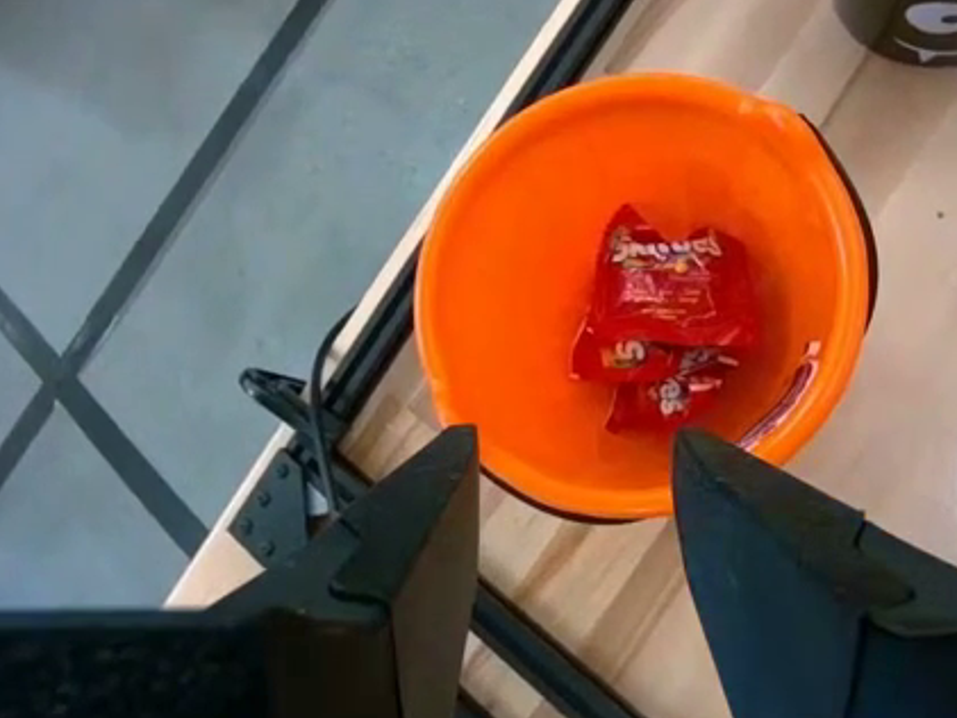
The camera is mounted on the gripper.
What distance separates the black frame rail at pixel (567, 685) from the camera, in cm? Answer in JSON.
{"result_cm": 36.4}

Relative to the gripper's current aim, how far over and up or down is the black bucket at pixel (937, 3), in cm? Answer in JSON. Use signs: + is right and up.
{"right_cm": 17.1, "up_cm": 8.0}

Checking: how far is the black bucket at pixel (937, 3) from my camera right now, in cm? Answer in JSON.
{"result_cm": 31.2}

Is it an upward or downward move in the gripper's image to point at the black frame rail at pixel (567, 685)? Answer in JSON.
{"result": "down"}

